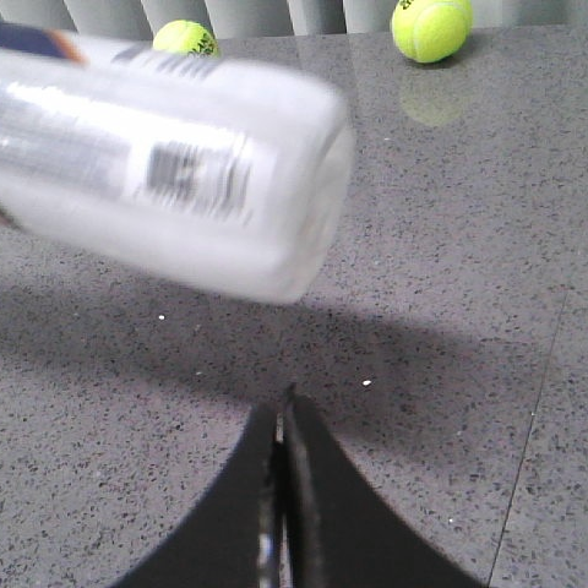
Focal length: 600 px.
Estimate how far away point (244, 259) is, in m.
0.17
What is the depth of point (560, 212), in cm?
34.9
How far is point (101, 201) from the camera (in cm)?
18.3
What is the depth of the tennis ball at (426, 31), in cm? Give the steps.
Real size ≈ 6.2 cm
Edges: (392, 31), (468, 31)
Apparent size = 468 − 392 = 76 px
Distance from the camera = focal length × real size / apparent size = 600 × 6.2 / 76 = 48.9 cm
